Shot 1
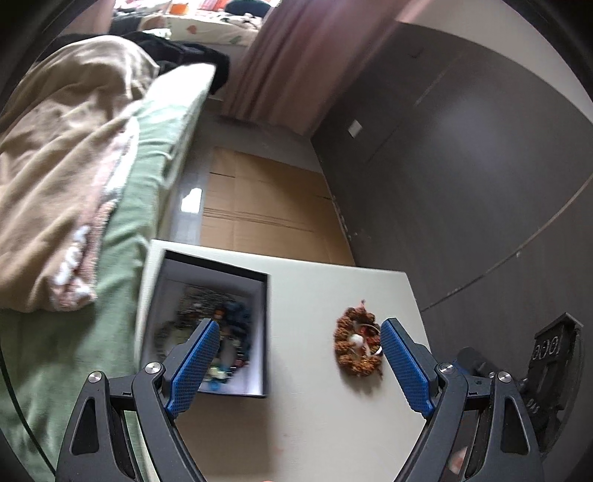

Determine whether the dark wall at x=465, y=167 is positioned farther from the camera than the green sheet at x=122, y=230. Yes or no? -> Yes.
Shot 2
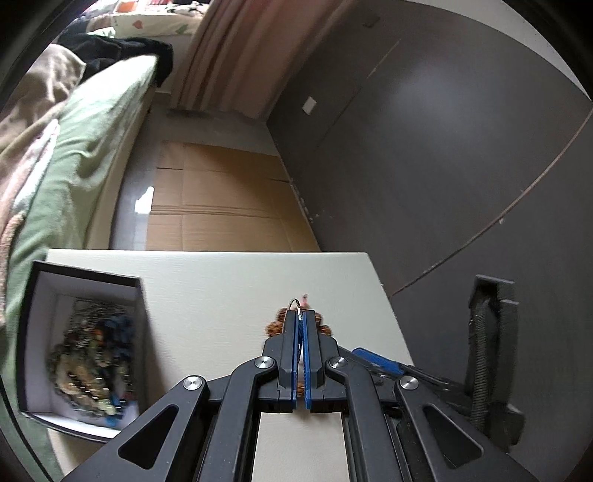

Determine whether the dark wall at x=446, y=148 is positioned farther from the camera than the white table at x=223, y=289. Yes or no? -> Yes.
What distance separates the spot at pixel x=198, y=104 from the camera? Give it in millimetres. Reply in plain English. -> About 1137 mm.
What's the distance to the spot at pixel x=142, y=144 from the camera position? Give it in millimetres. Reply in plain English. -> Depth: 865 mm.
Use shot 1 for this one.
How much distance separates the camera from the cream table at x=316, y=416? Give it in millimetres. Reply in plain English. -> That's 198 mm.
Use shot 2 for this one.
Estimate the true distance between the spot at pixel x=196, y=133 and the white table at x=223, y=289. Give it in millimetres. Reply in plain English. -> My estimate is 1193 mm.
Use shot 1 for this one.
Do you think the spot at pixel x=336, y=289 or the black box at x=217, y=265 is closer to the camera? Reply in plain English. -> It's the black box at x=217, y=265.
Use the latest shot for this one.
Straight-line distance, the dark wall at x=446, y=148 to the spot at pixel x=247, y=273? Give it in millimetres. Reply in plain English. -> I get 649 mm.
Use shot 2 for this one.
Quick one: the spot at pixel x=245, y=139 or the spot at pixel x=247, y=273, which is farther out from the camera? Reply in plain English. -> Farther: the spot at pixel x=245, y=139
